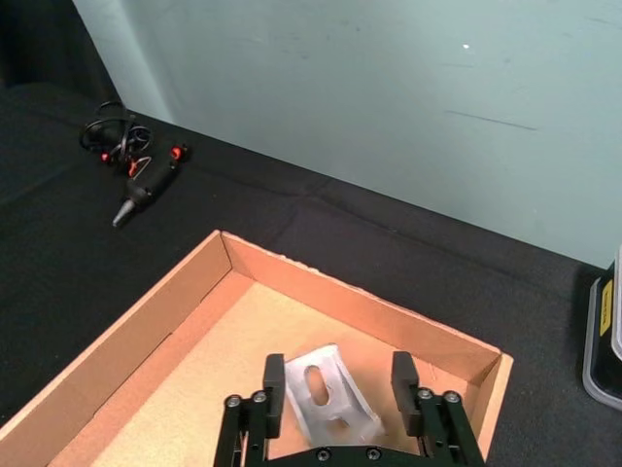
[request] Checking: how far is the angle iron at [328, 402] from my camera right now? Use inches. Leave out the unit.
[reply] 8.0
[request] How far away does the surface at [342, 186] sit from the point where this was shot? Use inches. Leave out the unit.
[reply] 14.3
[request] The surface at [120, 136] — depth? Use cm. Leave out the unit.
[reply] 38.8
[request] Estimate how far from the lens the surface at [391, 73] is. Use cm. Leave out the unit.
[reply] 56.6
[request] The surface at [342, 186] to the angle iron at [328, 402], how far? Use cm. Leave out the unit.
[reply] 21.0
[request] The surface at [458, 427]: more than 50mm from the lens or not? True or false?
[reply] true
